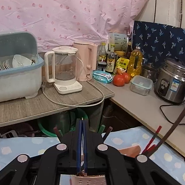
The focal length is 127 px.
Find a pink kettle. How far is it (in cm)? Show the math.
Pixel: (85, 62)
Opposite edges: (83, 81), (85, 43)
Size in pixels = sqrt((85 - 83)^2 + (81 - 43)^2) = 38 px
Real size ≈ 23.9 cm
Depth = focal length * real size / size in pixels = 127 * 23.9 / 38 = 79.9 cm
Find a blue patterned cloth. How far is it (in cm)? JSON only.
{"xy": [164, 153], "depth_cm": 40.8}
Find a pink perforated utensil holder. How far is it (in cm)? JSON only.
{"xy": [88, 184], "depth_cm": 24.4}
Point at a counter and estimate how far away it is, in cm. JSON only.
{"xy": [144, 103], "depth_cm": 68.6}
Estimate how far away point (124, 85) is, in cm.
87.4
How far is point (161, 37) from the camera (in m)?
0.878
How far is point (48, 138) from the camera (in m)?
0.467
